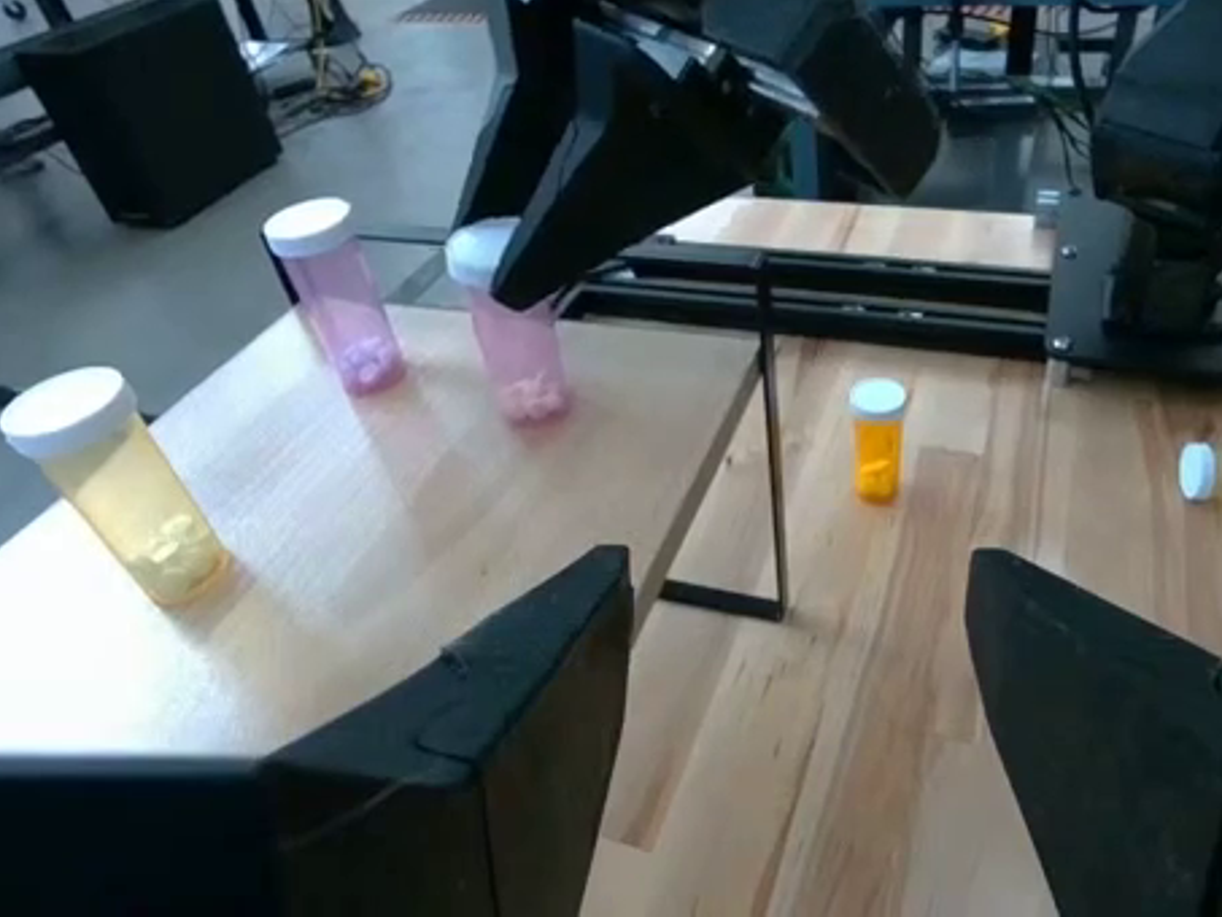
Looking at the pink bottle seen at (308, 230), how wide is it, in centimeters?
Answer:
2.5 centimeters.
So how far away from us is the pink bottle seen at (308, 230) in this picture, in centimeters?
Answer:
26.9 centimeters.
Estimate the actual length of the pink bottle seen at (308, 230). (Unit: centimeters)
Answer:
6.4 centimeters.
